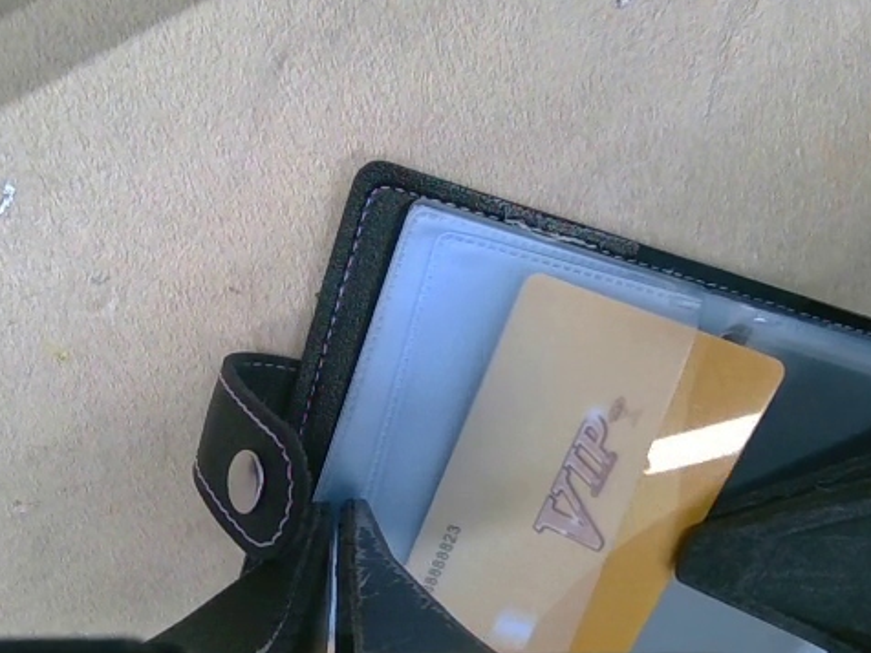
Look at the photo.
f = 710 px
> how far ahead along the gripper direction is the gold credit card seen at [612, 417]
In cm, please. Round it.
1
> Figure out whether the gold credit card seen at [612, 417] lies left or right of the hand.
right
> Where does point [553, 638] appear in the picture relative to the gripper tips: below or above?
below
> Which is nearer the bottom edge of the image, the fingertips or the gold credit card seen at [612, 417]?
the fingertips
